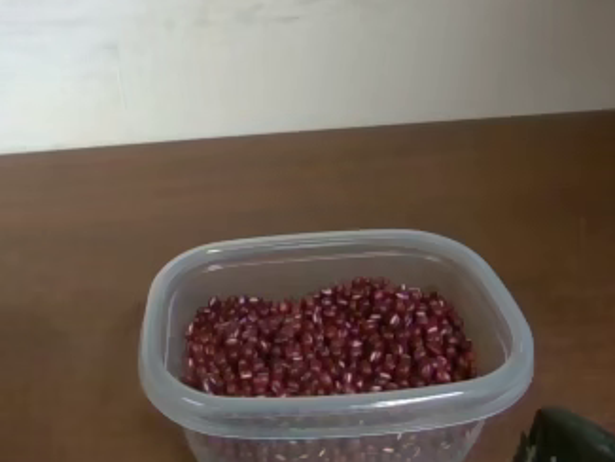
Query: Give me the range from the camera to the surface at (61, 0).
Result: Roughly 52.5 cm.
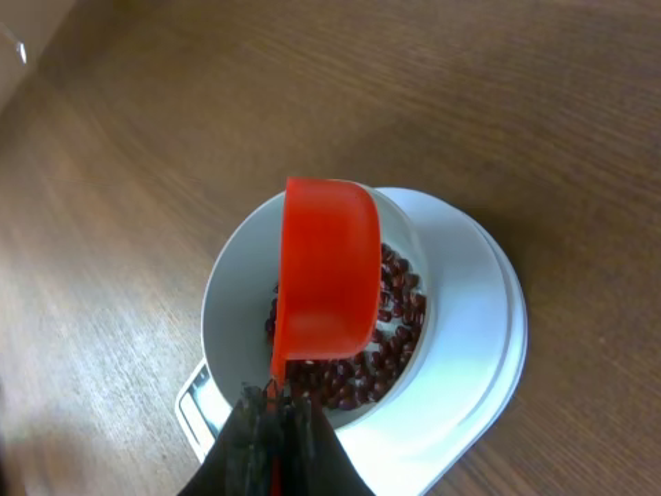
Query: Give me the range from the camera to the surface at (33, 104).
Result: Roughly 68.4 cm.
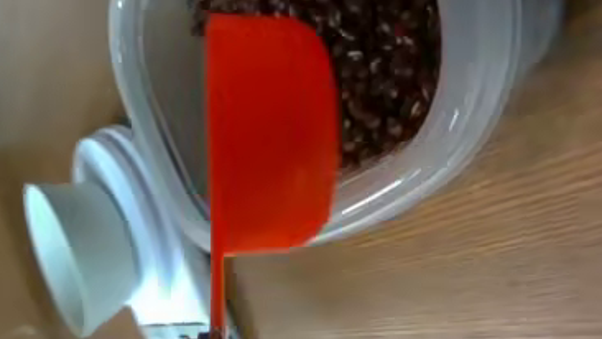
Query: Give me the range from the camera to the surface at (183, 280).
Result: Roughly 36.3 cm.
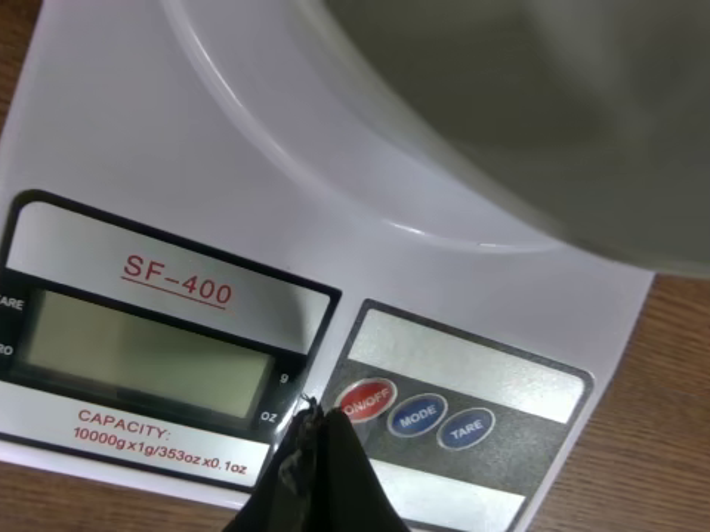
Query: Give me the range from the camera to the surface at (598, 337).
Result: Roughly 12.9 cm.
